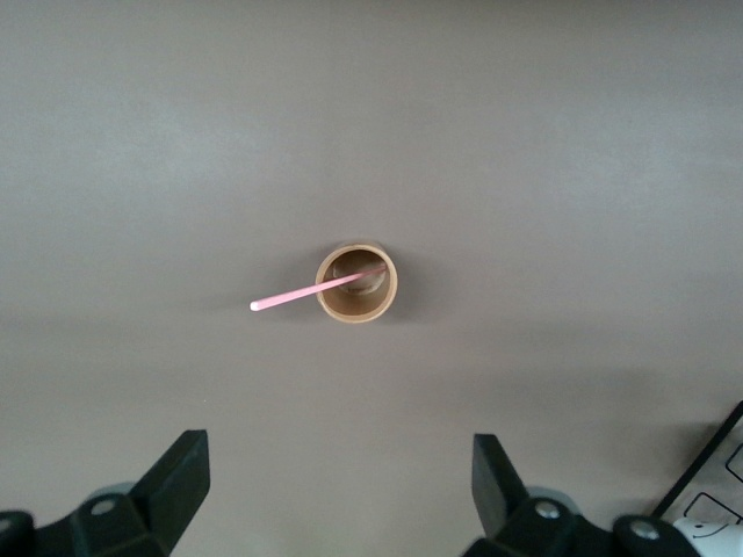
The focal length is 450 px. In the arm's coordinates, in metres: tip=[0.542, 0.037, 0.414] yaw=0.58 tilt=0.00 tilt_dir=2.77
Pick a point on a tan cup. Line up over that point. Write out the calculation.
Tan cup: pixel (346, 298)
Where the gripper would land: (363, 290)
Error right in the image: about -0.019 m
Error up in the image: about -0.005 m
Image right, in the arm's axes = (cos(yaw), sin(yaw)) = (cos(0.58), sin(0.58)) = (0.836, 0.548)
Image up, in the arm's axes = (-sin(yaw), cos(yaw)) = (-0.548, 0.836)
Move = error right * image right + error up * image up = -0.019 * (0.836, 0.548) + (-0.005) * (-0.548, 0.836) = (-0.013, -0.015) m
New position = tip + move = (0.542, 0.037) + (-0.013, -0.015) = (0.529, 0.022) m
Length of the move = sqrt((-0.013)^2 + (-0.015)^2) = 0.01985 m
Already lined up (within 0.02 m)? 0.01985 < 0.02, so yes
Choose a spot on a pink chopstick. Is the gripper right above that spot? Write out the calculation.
Pink chopstick: pixel (274, 301)
Where the gripper would land: (363, 290)
Error right in the image: about -0.072 m
Error up in the image: about 0.017 m, ignoring height (the point only appears below the landing spot because of the viewpoint)
Image right, in the arm's axes = (cos(yaw), sin(yaw)) = (cos(0.58), sin(0.58)) = (0.836, 0.548)
Image up, in the arm's axes = (-sin(yaw), cos(yaw)) = (-0.548, 0.836)
Move = error right * image right + error up * image up = -0.072 * (0.836, 0.548) + 0.017 * (-0.548, 0.836) = (-0.070, -0.025) m
New position = tip + move = (0.542, 0.037) + (-0.070, -0.025) = (0.472, 0.012) m
Length of the move = sqrt((-0.070)^2 + (-0.025)^2) = 0.074 m
Lined up (within 0.02 m)? 0.074 >= 0.02, so no
